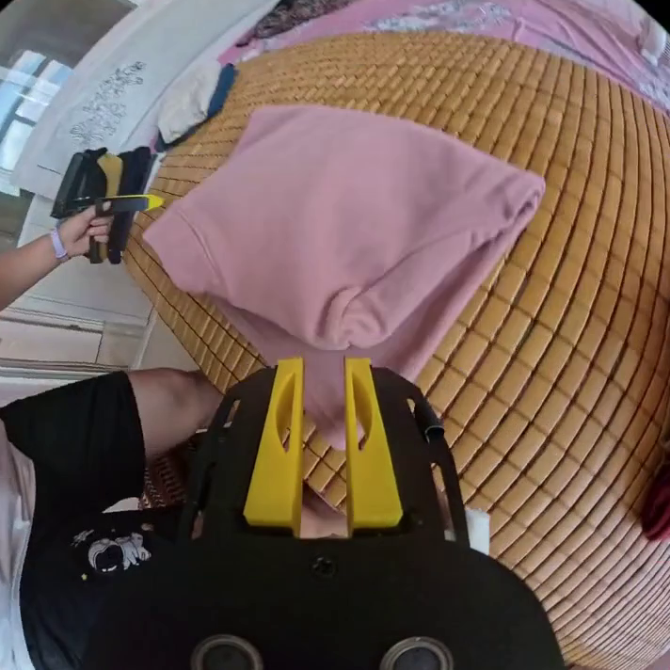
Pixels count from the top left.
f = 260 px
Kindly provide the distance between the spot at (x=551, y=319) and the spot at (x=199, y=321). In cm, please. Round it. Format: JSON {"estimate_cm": 51}
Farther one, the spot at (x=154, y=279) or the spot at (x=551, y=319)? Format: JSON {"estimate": "spot at (x=154, y=279)"}
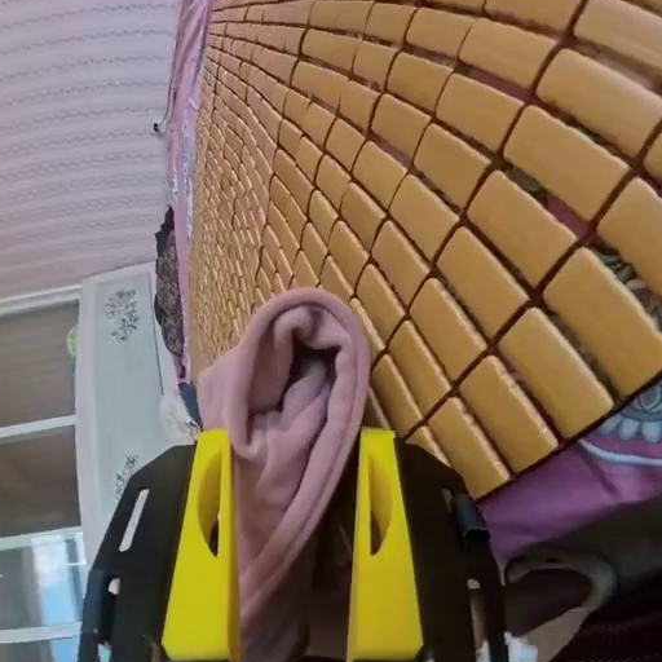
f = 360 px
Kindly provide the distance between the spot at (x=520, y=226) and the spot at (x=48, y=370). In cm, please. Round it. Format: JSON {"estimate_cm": 248}
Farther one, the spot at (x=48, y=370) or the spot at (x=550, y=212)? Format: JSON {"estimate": "spot at (x=48, y=370)"}
